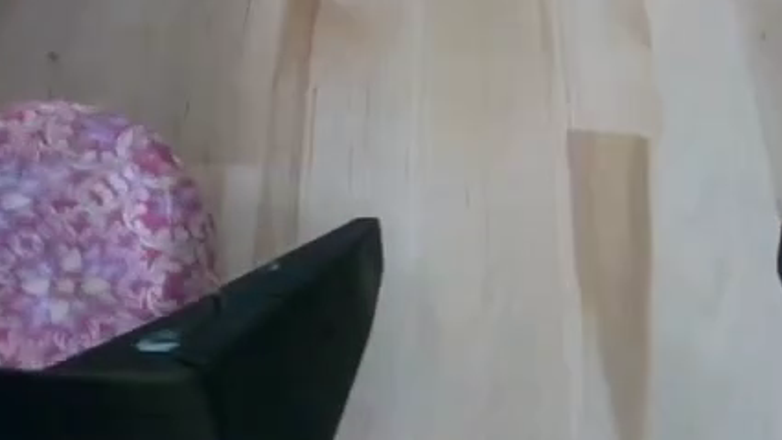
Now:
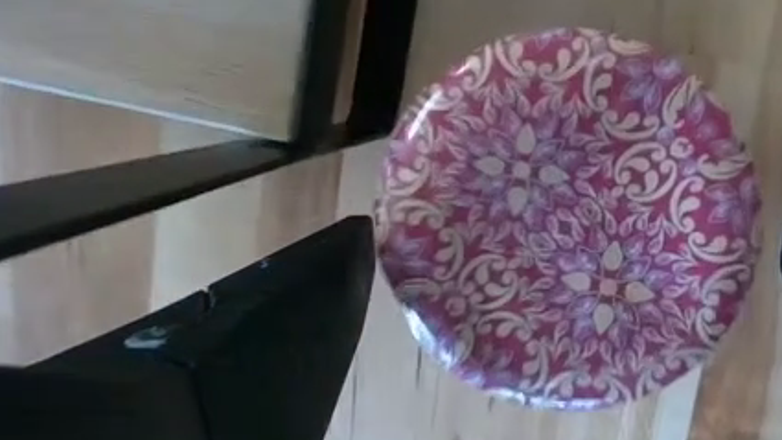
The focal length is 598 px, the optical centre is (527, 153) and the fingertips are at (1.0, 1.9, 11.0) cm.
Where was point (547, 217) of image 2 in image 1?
[8, 236]
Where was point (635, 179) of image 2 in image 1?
[93, 198]
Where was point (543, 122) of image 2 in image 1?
[6, 160]
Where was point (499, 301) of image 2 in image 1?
out of view
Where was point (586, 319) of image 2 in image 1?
[42, 317]
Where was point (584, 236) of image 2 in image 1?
[44, 248]
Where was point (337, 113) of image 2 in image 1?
out of view
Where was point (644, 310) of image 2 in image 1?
[100, 298]
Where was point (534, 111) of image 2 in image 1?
out of view
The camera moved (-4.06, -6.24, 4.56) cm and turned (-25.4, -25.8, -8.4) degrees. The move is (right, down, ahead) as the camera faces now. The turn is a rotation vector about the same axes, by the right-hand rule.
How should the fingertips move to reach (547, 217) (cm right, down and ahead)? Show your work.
In image 1: (8, 236)
Lens distortion: small
Without the rotation = (8, 236) rotated by (25.4, 25.8, 8.4) degrees = (364, -75)
Parallax in y = -75 - 217 = -292 px
Pixels from centre = -75 - 153 = -228 px
Depth = (focal length * move down - pixels from centre * move ahead) / parallax = (598 * (-6.24) - (-228) * 4.56) / (-292) = (-3731.52 - (-1039.68)) / (-292) = -2691.84 / (-292) = 9.2 cm
Right of the camera = (x - centre x) * depth / focal length = (547 - 527) * 9.2 / 598 = 0.3 cm
Down from the camera = (y - centre y) * depth / focal length = (217 - 153) * 9.2 / 598 = 1.0 cm
Offset = (right, down, depth) - fingertips = (0.3, 1.0, 9.2) - (1.0, 1.9, 11.0) = (-0.7, -0.9, -1.8) cm
If I closed now, would that point be between the fingertips? maybe
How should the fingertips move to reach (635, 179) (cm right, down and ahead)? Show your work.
In image 1: (93, 198)
Lens distortion: small
Without the rotation = (93, 198) rotated by (25.4, 25.8, 8.4) degrees = (421, -104)
Parallax in y = -104 - 179 = -283 px
Pixels from centre = -104 - 153 = -257 px
Depth = (focal length * move down - pixels from centre * move ahead) / parallax = (598 * (-6.24) - (-257) * 4.56) / (-283) = (-3731.52 - (-1171.92)) / (-283) = -2559.6 / (-283) = 9.0 cm
Right of the camera = (x - centre x) * depth / focal length = (635 - 527) * 9.0 / 598 = 1.6 cm
Down from the camera = (y - centre y) * depth / focal length = (179 - 153) * 9.0 / 598 = 0.4 cm
Offset = (right, down, depth) - fingertips = (1.6, 0.4, 9.0) - (1.0, 1.9, 11.0) = (0.6, -1.5, -2.0) cm
If I closed now, would that point be between the fingertips? no
